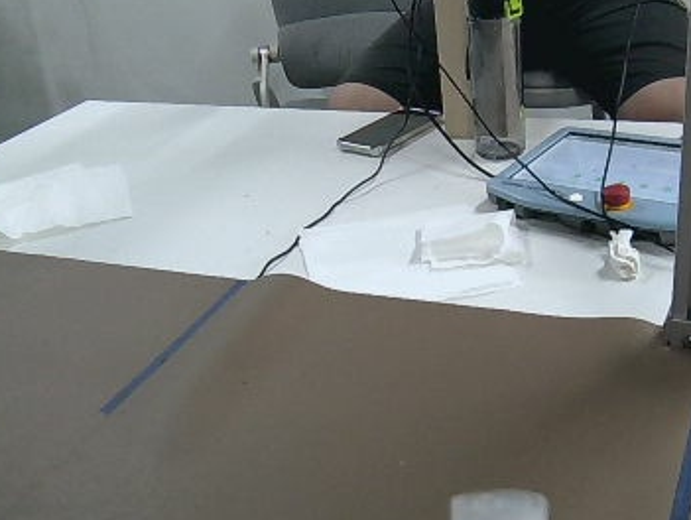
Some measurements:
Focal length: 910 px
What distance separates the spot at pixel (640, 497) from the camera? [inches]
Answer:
19.6 in.
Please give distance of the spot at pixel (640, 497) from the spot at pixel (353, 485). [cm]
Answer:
16.9 cm.
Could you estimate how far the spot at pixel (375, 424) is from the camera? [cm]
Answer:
59.2 cm.
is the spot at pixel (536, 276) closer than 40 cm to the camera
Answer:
No.
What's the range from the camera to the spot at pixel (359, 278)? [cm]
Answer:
98.6 cm.
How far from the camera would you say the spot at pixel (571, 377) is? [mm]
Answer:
605 mm.
